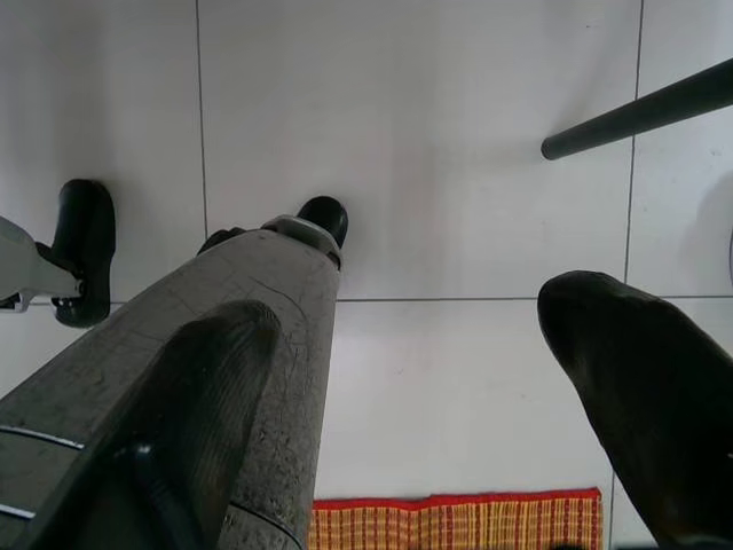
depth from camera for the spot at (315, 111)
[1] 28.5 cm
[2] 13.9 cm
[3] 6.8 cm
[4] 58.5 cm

4

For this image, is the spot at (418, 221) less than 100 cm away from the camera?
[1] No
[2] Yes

2

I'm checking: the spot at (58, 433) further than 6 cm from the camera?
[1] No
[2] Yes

2

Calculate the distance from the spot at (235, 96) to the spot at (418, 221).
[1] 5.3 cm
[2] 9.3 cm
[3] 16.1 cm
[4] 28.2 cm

4

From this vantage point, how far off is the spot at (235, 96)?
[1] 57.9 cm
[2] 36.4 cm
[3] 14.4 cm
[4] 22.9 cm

1

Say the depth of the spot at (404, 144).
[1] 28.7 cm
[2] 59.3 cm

2

